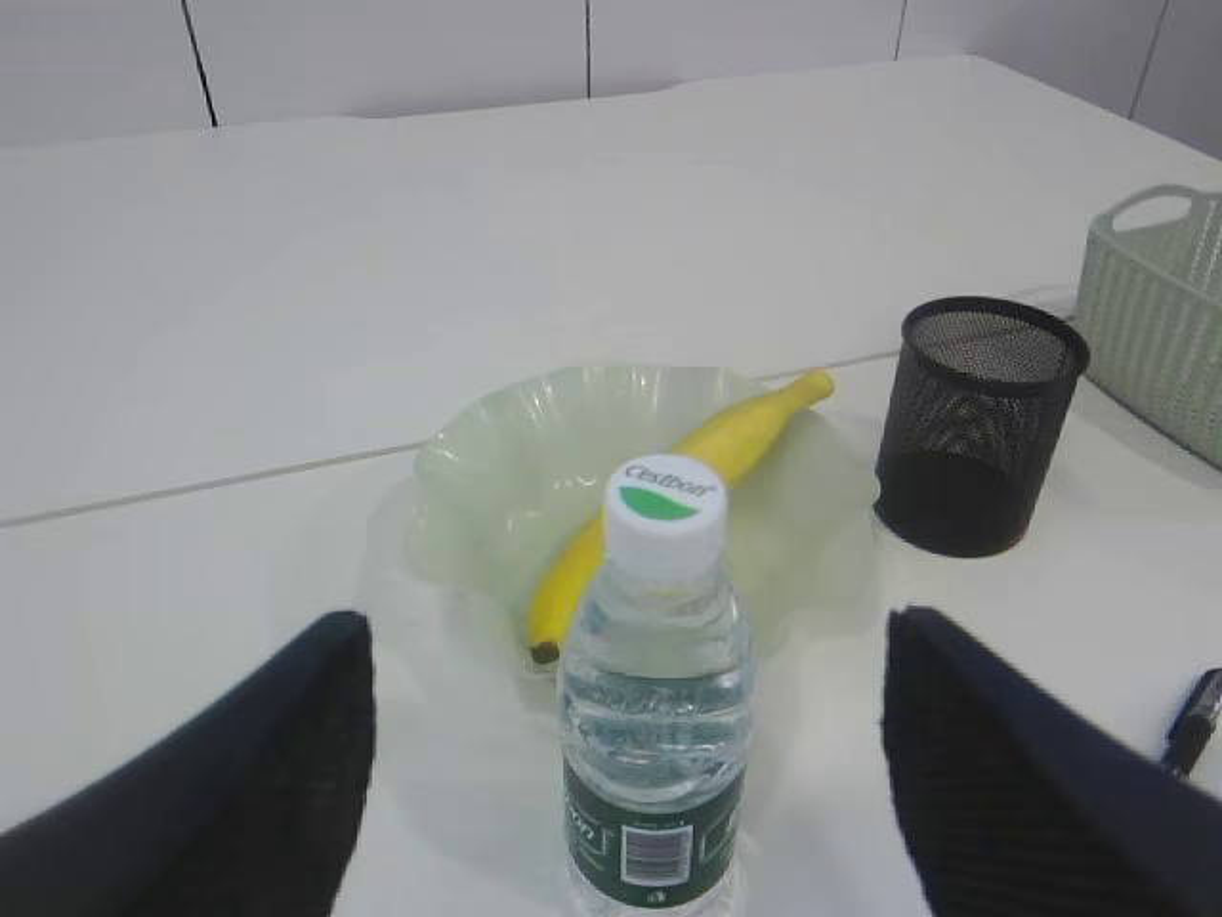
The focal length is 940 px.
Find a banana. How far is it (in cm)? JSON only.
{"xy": [736, 438], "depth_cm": 46.0}
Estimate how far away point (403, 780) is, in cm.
37.1
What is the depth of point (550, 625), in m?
0.374
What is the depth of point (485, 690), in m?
0.404
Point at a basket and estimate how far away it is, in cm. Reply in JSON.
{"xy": [1152, 277], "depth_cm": 52.1}
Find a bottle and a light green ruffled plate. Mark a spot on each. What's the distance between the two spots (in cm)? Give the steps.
Bottle: pixel (655, 663), depth ≈ 25.3 cm
Light green ruffled plate: pixel (516, 469), depth ≈ 48.1 cm
Offset in the image plane ≈ 7.4 cm
Depth offset = 48.1 − 25.3 = 22.8 cm
Total distance = √(offset in the image plane² + depth offset²) = √(7.4² + 22.8²) = 24.0 cm
